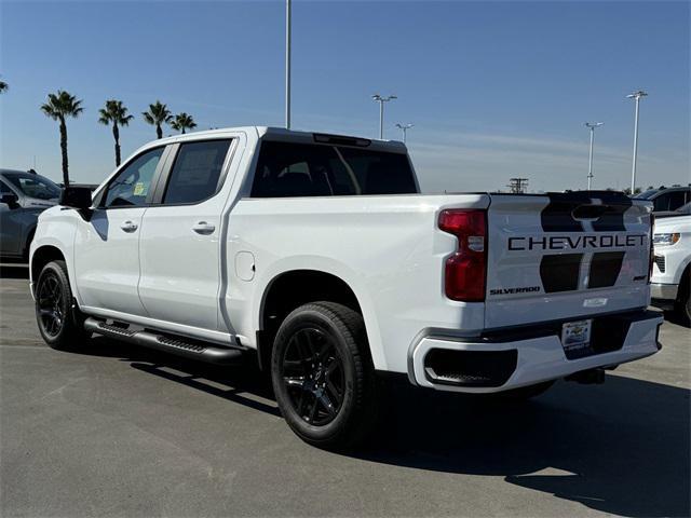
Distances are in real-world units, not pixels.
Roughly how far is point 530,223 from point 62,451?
2.93m

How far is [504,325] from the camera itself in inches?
129

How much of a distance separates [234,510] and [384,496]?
2.44 ft

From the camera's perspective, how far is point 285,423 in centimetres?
438

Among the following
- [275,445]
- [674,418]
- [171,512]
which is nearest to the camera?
[171,512]

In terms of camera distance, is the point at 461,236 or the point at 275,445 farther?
the point at 275,445

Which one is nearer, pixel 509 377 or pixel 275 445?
pixel 509 377

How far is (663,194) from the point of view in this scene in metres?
13.4

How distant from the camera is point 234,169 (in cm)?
455

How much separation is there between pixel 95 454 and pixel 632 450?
3.20 meters

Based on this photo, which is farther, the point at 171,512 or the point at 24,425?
the point at 24,425

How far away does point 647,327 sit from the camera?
13.0ft

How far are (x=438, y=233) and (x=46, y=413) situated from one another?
303 centimetres

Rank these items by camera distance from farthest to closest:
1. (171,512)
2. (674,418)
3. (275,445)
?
(674,418) > (275,445) > (171,512)

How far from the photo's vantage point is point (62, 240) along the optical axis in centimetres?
607

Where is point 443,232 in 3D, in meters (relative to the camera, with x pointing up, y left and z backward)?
(0.13, -0.47, -3.18)

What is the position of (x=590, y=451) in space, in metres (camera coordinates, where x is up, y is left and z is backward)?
(-1.17, -1.49, -4.00)

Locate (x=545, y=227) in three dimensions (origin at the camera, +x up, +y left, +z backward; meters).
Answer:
(0.17, -1.04, -3.41)

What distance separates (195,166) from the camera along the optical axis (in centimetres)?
494

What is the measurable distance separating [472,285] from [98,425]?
8.65 ft

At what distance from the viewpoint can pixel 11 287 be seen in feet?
34.4

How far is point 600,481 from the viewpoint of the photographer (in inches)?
140

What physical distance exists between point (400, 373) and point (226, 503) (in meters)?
1.07
